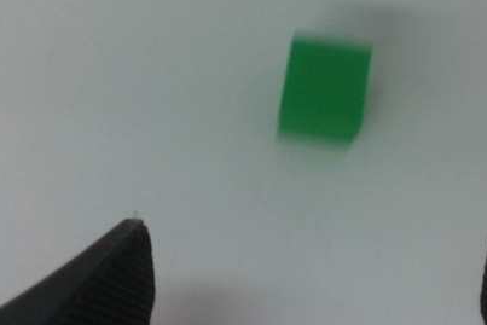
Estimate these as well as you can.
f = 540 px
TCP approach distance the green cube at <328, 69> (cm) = 21.5
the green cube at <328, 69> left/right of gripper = right
